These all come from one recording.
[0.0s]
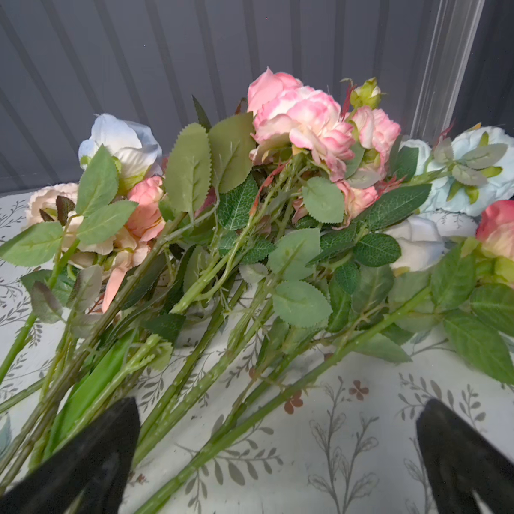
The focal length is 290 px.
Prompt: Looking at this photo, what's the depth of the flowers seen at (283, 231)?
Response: 229mm

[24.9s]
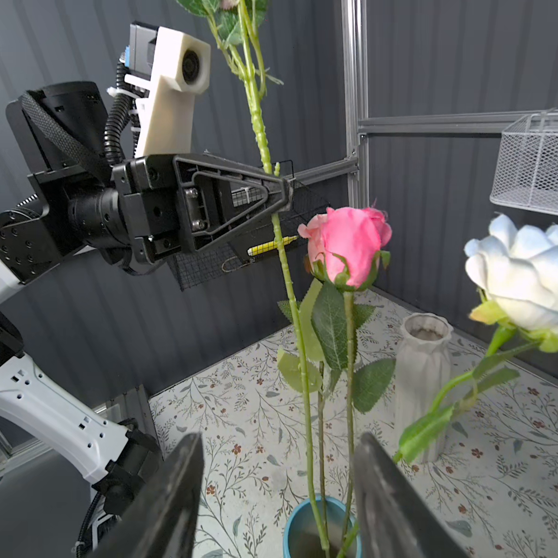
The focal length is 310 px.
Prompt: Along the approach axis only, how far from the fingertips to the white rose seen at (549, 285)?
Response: 65mm

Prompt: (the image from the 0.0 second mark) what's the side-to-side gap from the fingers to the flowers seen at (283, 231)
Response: 6mm right

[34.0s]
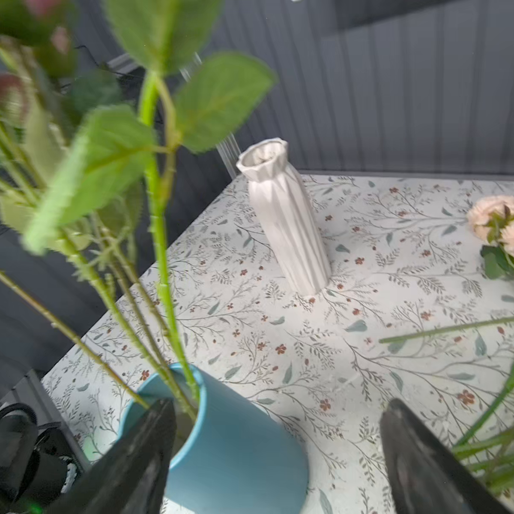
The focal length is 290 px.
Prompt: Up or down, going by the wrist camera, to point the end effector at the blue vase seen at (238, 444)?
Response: down

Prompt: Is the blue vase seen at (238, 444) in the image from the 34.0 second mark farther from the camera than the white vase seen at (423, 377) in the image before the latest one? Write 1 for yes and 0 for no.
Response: 0

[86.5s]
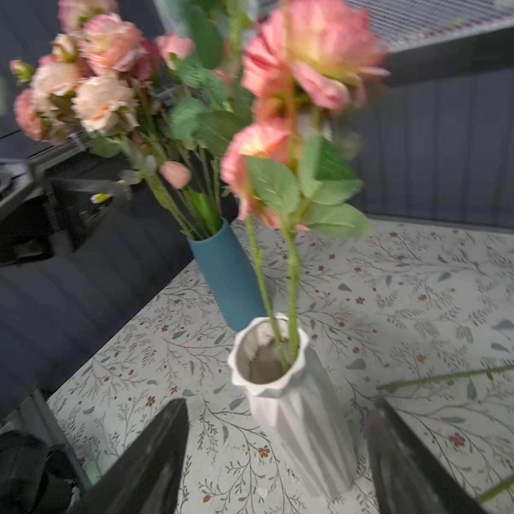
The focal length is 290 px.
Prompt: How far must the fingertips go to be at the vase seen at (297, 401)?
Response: 152mm

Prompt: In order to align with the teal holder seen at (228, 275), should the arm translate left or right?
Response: left

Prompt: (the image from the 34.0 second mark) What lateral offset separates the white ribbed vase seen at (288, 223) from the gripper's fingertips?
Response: 17mm right

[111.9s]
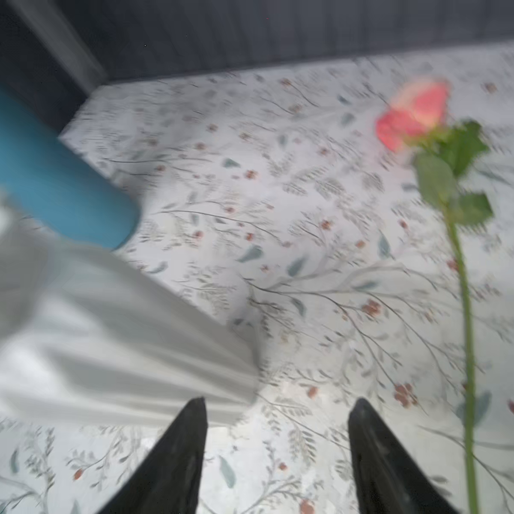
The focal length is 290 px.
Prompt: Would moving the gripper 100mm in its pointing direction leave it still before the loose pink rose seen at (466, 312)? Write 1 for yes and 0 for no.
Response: 1

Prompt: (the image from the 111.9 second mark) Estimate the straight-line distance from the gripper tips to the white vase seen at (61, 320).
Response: 87mm

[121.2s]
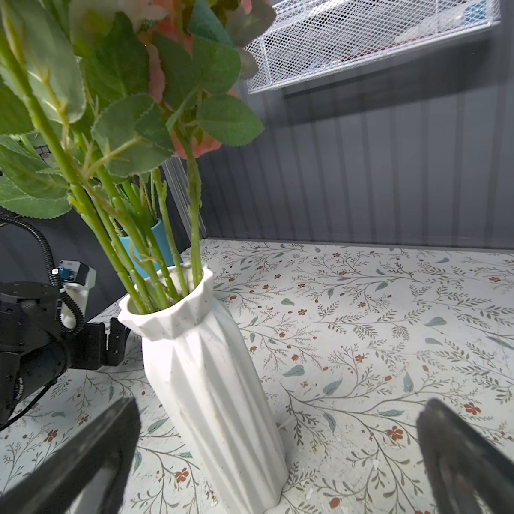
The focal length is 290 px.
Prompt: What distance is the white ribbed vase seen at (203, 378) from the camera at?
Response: 206mm

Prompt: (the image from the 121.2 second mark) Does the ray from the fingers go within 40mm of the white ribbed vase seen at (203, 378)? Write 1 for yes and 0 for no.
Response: 0

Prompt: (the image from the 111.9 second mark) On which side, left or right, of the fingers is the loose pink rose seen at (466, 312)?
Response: right

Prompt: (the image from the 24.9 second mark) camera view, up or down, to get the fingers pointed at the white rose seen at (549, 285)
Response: up

